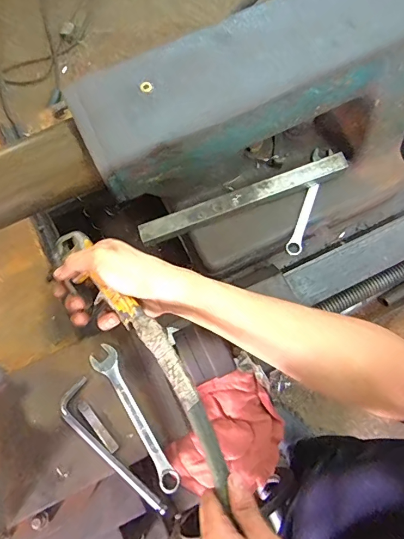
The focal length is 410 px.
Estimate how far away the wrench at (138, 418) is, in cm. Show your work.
Opposite edges: (100, 345), (174, 492)
True span parallel to the image plane ≈ 17.0 cm
Span in the image = √((174 − 100)² + (492 − 345)²) = 165 px
Distance from the camera = focal length × true span ÷ span in the image = 410 × 17.0 ÷ 165 = 42.2 cm
